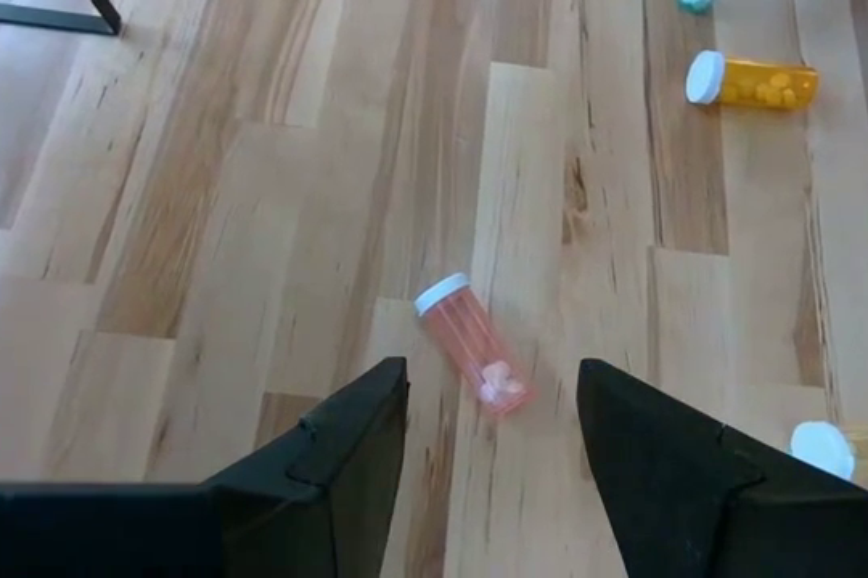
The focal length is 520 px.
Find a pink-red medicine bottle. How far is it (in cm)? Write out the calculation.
Pixel: (457, 320)
Opposite edges: (436, 285), (509, 410)
Size in the image = sqrt((509 - 436)^2 + (410 - 285)^2) = 145 px
Physical size ≈ 6.4 cm
Distance from the camera = focal length * physical size / size in the image = 520 * 6.4 / 145 = 23.0 cm
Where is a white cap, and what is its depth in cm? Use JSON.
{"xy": [822, 447], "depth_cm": 22.6}
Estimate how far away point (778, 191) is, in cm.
27.6
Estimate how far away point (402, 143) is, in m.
0.271
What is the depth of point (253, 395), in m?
0.232
